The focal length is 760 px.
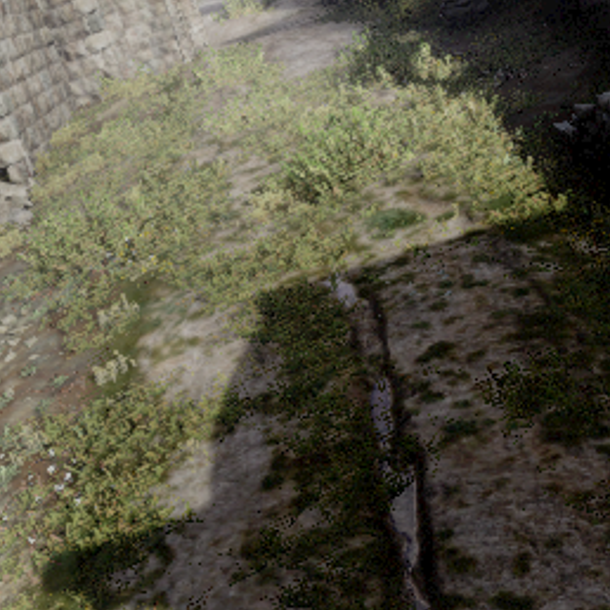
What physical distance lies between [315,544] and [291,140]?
7654mm

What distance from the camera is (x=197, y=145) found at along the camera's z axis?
12539 millimetres

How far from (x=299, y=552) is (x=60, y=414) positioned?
3026mm

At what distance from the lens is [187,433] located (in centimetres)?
583

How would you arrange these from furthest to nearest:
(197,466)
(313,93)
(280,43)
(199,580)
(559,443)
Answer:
1. (280,43)
2. (313,93)
3. (197,466)
4. (559,443)
5. (199,580)

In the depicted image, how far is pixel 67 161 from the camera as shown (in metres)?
14.5

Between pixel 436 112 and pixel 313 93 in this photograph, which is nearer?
pixel 436 112

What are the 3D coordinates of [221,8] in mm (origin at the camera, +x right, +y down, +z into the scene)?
(-2626, -8795, 22748)

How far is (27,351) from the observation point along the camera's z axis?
27.0ft

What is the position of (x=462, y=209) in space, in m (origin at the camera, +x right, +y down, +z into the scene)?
(1.53, -0.95, 8.00)

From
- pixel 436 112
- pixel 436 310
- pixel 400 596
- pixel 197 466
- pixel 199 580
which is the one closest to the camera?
pixel 400 596

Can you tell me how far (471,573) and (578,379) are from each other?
172 centimetres

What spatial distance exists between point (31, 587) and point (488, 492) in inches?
124

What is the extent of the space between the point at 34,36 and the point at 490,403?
14905mm

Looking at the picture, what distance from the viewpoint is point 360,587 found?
4.35 m

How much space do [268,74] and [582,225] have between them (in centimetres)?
885

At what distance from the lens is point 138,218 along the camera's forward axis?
10.8 meters

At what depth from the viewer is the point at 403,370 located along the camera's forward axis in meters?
6.01

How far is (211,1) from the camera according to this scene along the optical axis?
967 inches

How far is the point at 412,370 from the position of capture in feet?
19.6

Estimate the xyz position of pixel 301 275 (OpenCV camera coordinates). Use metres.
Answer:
(-0.08, -0.29, 7.79)

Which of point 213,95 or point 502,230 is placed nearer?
point 502,230

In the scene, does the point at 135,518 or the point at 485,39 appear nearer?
the point at 135,518
